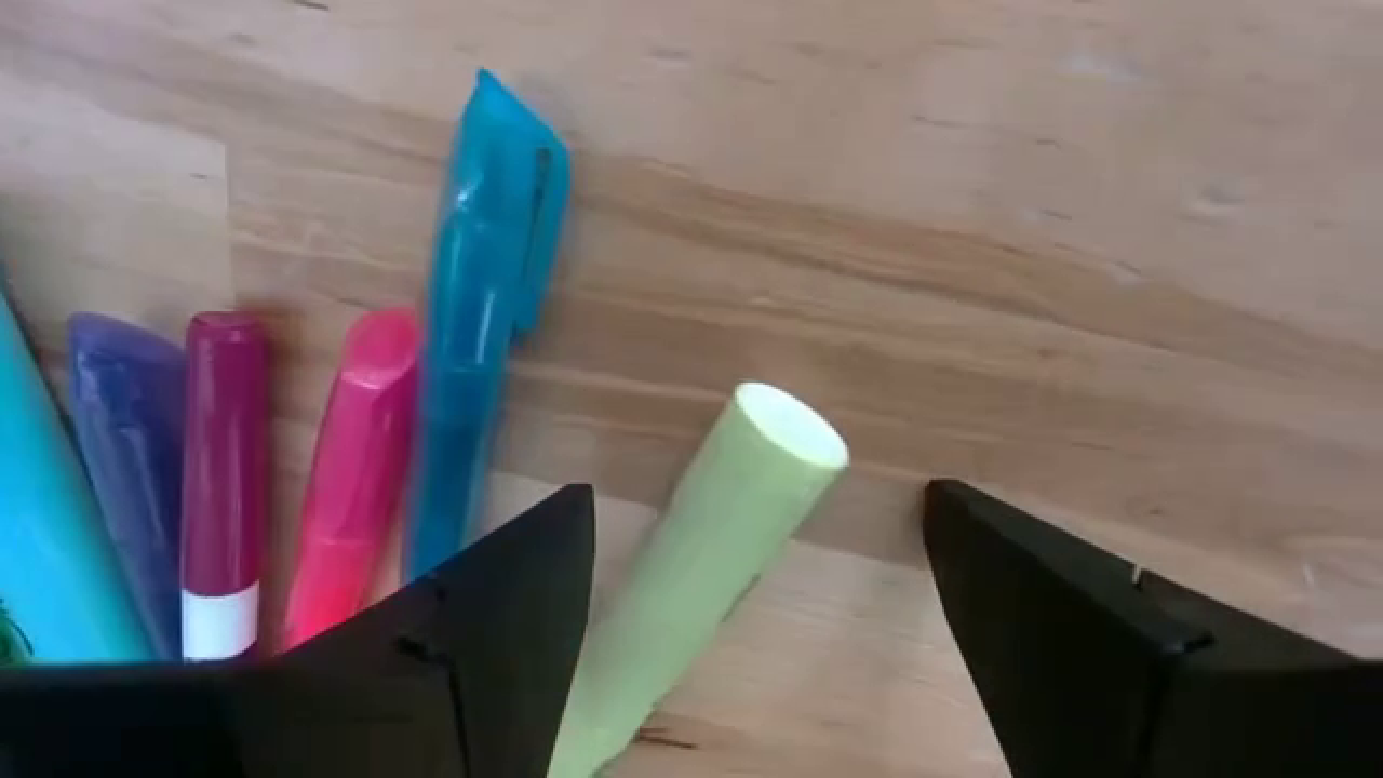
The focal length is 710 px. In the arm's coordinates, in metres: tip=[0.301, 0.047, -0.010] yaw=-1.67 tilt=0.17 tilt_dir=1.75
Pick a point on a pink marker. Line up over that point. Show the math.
Pink marker: at (372, 407)
Where the gripper would land: (770, 509)
Error right in the image ≈ -0.059 m
Error up in the image ≈ 0.017 m
Image right, in the arm's axes = (cos(yaw), sin(yaw)) = (cos(-1.67), sin(-1.67)) = (-0.099, -0.995)
Image up, in the arm's axes = (-sin(yaw), cos(yaw)) = (0.995, -0.099)
Move = error right × image right + error up × image up = -0.059 × (-0.099, -0.995) + 0.017 × (0.995, -0.099) = (0.023, 0.057) m
Goal = tip + move = (0.301, 0.047) + (0.023, 0.057) = (0.324, 0.104) m
Length of the move = √(0.023² + 0.057²) = 0.061 m
Lined up before moving (within 0.02 m)? 0.061 ≥ 0.02, so no
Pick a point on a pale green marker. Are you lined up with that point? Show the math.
Pale green marker: at (770, 461)
Where the gripper would land: (770, 509)
Error right in the image ≈ -0.001 m
Error up in the image ≈ 0.011 m
Image right, in the arm's axes = (cos(yaw), sin(yaw)) = (cos(-1.67), sin(-1.67)) = (-0.099, -0.995)
Image up, in the arm's axes = (-sin(yaw), cos(yaw)) = (0.995, -0.099)
Move = error right × image right + error up × image up = -0.001 × (-0.099, -0.995) + 0.011 × (0.995, -0.099) = (0.011, 0.000) m
Goal = tip + move = (0.301, 0.047) + (0.011, 0.000) = (0.312, 0.047) m
Length of the move = √(0.011² + 0.000²) = 0.011 m
Lined up (within 0.02 m)? 0.011 < 0.02, so yes
